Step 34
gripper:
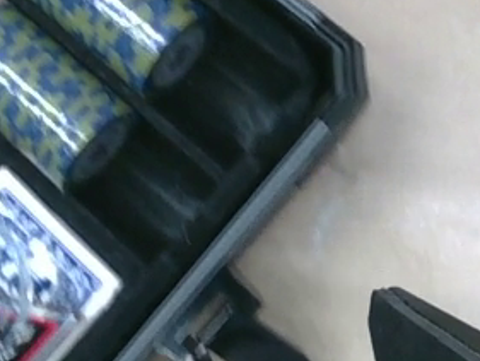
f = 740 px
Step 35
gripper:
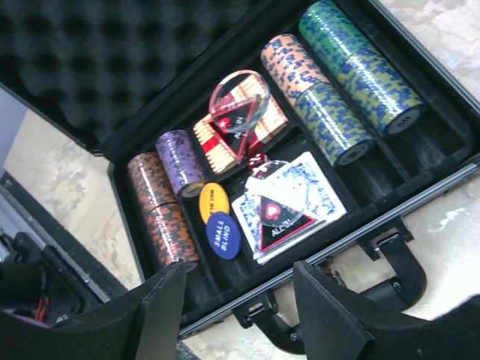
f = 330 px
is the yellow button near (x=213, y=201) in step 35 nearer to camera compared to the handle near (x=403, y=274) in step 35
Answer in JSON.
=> {"answer": false}
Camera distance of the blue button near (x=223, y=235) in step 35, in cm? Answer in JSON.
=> {"answer_cm": 31.6}
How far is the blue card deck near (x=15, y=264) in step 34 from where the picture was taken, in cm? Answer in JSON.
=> {"answer_cm": 27.2}
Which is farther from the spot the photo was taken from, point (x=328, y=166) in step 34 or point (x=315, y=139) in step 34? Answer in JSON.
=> {"answer": "point (x=328, y=166) in step 34"}
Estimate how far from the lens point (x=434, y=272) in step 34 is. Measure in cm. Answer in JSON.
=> {"answer_cm": 27.9}
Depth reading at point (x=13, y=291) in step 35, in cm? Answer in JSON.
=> {"answer_cm": 41.6}
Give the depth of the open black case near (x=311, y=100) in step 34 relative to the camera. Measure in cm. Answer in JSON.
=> {"answer_cm": 25.1}
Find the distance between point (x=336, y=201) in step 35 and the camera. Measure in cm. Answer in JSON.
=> {"answer_cm": 27.0}
